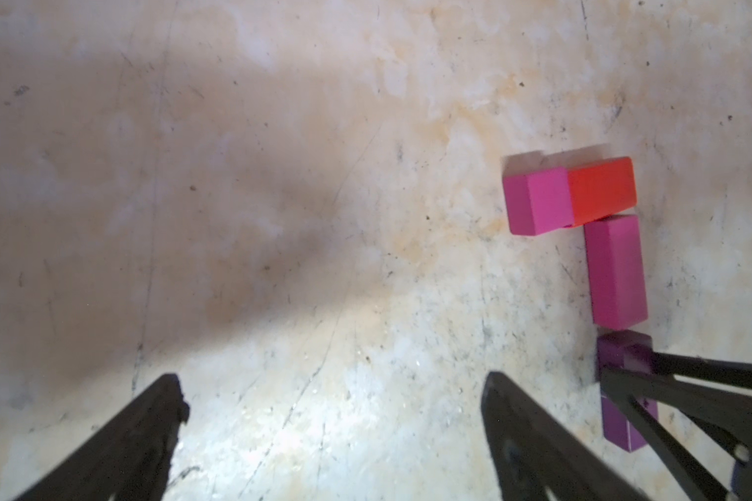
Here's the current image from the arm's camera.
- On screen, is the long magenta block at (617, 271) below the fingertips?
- No.
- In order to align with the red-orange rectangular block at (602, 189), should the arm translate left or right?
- Right.
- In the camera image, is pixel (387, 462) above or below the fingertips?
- Below.
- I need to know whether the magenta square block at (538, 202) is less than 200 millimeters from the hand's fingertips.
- Yes.
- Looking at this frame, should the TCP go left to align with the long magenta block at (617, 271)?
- No.
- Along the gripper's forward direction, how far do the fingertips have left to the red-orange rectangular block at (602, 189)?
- About 10.8 centimeters.
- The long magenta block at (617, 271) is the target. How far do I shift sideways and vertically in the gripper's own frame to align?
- 16.8 centimeters to the right; 3.2 centimeters down.
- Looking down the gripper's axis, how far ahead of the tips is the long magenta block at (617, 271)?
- About 9.2 centimeters.
